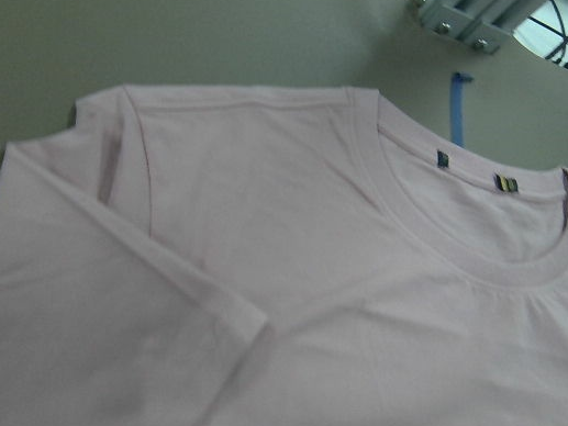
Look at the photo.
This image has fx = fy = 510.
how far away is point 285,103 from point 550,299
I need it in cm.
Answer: distance from point 550,299 to point 285,103 is roughly 20.3 centimetres
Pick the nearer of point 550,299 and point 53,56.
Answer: When point 550,299 and point 53,56 are compared by distance to the camera, the closer is point 53,56.
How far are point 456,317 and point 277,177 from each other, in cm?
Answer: As the crow flies, point 456,317 to point 277,177 is 12.5 centimetres.
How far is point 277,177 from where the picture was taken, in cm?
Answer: The z-distance from the camera to point 277,177 is 27.0 centimetres.
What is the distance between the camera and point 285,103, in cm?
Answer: The range from the camera to point 285,103 is 29.1 centimetres.
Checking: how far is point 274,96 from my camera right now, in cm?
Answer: The distance between the lens and point 274,96 is 29.0 centimetres.
